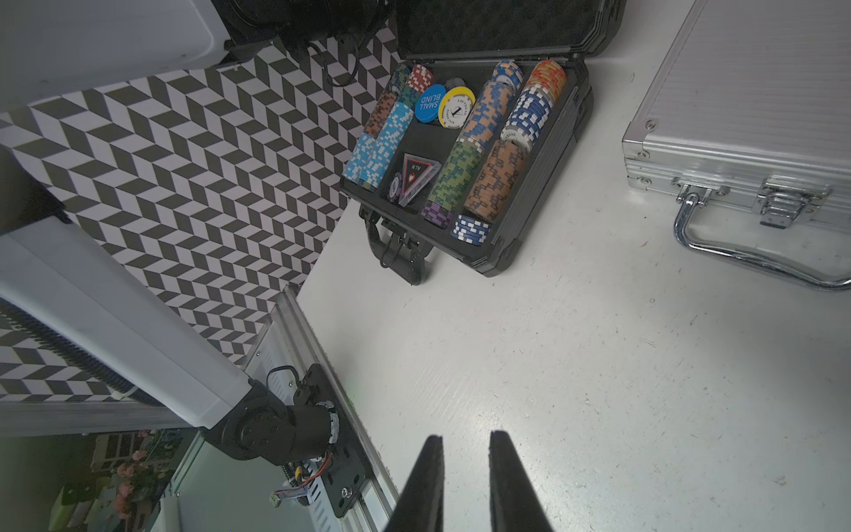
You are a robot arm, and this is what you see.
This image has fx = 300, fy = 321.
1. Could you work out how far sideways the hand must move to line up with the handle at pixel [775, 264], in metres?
Right 0.220 metres
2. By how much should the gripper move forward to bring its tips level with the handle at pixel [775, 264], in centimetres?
Approximately 11.8 centimetres
